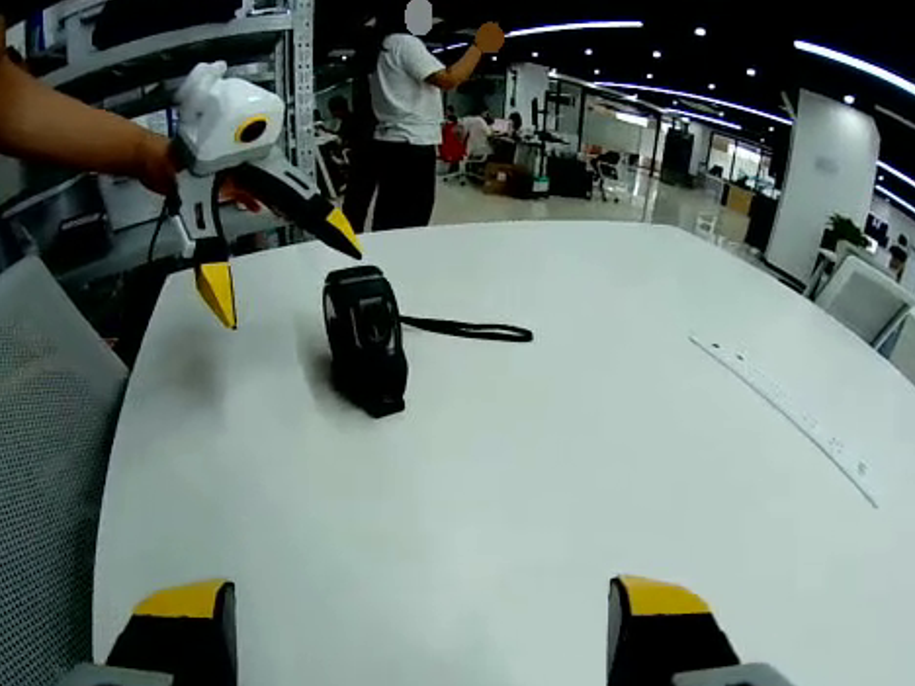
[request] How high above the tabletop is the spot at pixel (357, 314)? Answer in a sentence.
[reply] Its height is 6.9 cm.
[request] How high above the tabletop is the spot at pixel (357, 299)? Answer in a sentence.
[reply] Its height is 7.6 cm.
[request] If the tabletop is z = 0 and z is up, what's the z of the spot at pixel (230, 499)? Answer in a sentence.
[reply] It's 0.0 cm up.
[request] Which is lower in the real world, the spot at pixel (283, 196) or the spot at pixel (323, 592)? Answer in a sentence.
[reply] It's the spot at pixel (323, 592).
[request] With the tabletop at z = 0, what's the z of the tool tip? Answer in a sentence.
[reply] The drop is 7.3 cm.
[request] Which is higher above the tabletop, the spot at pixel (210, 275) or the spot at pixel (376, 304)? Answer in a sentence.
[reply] It's the spot at pixel (210, 275).
